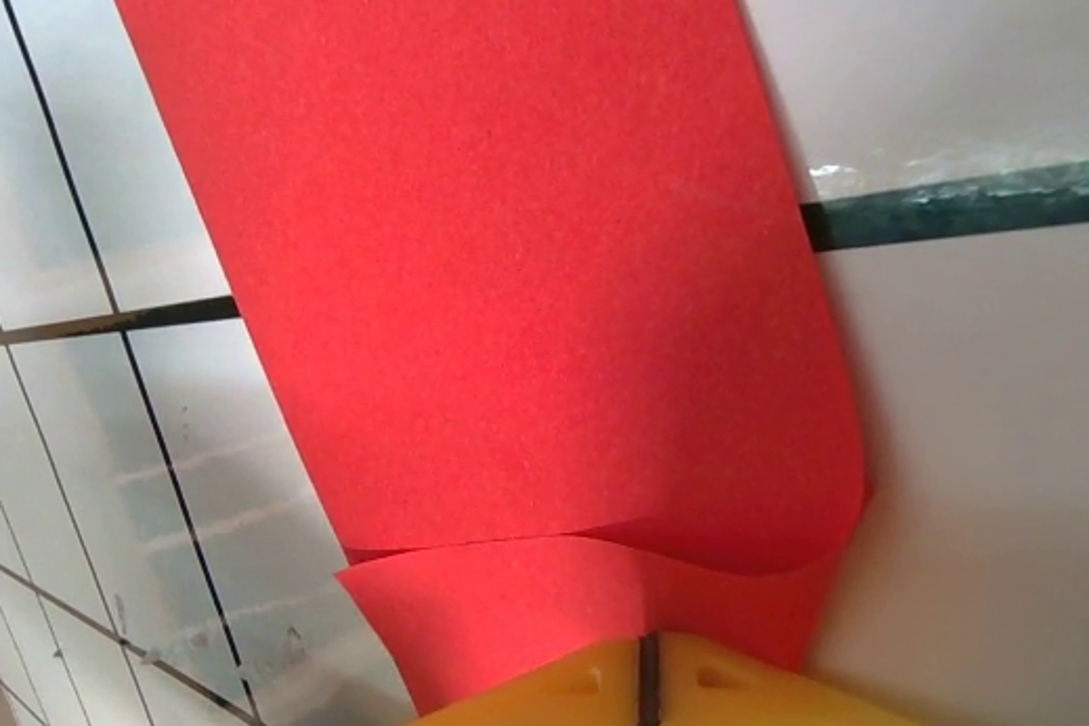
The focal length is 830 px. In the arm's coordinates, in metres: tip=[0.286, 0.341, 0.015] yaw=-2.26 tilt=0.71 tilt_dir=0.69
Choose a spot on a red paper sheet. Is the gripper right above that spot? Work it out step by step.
Red paper sheet: at (462, 101)
Going straight down, the gripper lands at: (667, 666)
Gap right in the picture ≈ -0.025 m
Gap up in the picture ≈ 0.061 m
Picture right, in the arm's axes = (cos(yaw), sin(yaw)) = (cos(-2.26), sin(-2.26)) = (-0.636, -0.772)
Picture up, in the arm's axes = (-sin(yaw), cos(yaw)) = (0.772, -0.636)
Move = gap right × picture right + gap up × picture up = -0.025 × (-0.636, -0.772) + 0.061 × (0.772, -0.636) = (0.063, -0.019) m
Goal = tip + move = (0.286, 0.341) + (0.063, -0.019) = (0.349, 0.322) m
Length of the move = √(0.063² + (-0.019)²) = 0.066 m
Lined up (within 0.02 m)? 0.066 ≥ 0.02, so no
